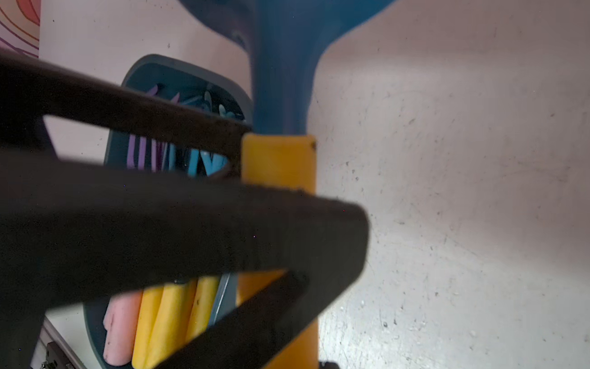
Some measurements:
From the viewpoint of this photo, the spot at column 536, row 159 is 14.7 cm away.
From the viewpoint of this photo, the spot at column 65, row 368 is 42.2 cm away.
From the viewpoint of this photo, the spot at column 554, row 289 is 14.0 cm away.
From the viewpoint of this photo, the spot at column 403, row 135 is 18.0 cm away.
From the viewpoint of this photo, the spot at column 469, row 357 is 15.5 cm away.
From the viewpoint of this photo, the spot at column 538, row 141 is 14.7 cm away.
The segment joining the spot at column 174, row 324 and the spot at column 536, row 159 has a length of 24.1 cm.
